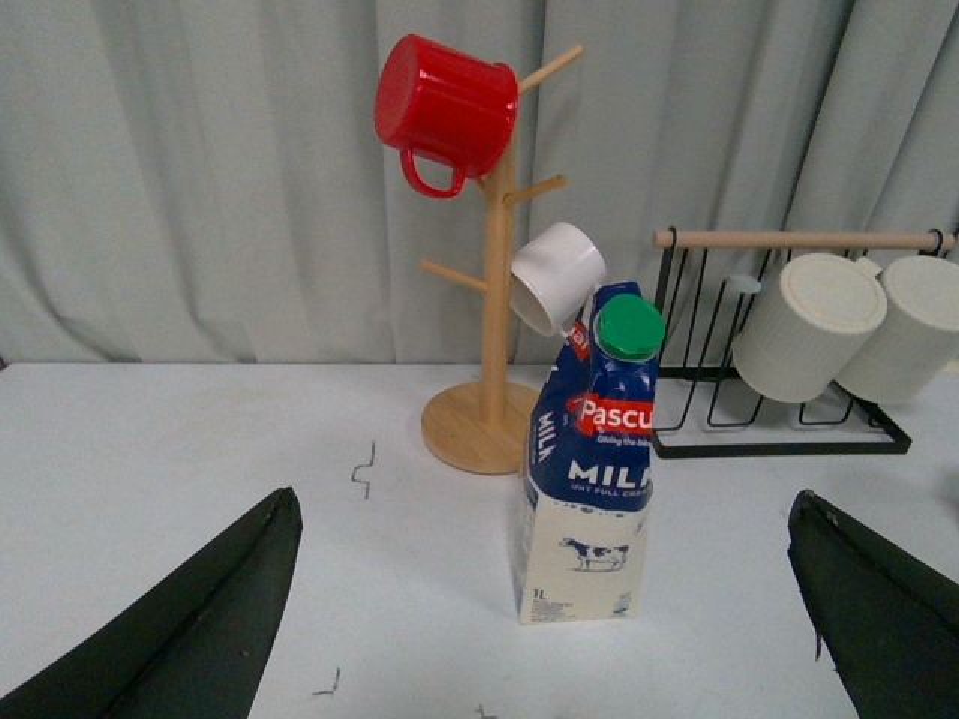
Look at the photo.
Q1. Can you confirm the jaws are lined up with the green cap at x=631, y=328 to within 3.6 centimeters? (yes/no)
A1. No

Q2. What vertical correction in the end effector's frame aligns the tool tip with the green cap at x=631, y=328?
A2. Down by 5.0 centimeters

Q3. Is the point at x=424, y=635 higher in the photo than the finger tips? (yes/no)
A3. No

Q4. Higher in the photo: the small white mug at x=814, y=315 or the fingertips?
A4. The small white mug at x=814, y=315

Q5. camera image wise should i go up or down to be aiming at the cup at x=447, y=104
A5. Up

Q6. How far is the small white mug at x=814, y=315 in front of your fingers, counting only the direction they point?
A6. 30.2 centimeters

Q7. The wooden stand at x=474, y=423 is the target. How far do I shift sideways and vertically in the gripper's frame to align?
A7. Left by 1.3 centimeters and down by 23.5 centimeters

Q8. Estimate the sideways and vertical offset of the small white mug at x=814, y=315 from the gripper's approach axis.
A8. Right by 22.6 centimeters and down by 10.6 centimeters

